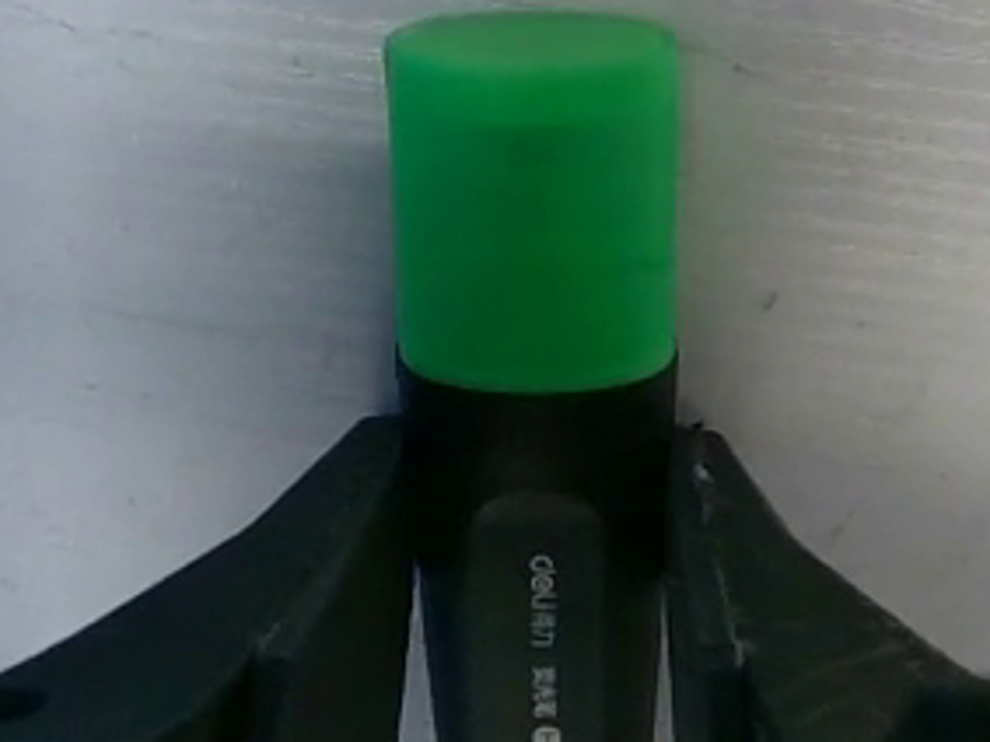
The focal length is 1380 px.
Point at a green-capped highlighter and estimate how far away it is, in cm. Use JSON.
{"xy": [536, 120], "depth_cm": 11.6}
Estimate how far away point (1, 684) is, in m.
0.079
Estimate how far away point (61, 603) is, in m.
0.164
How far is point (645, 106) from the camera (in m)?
0.120
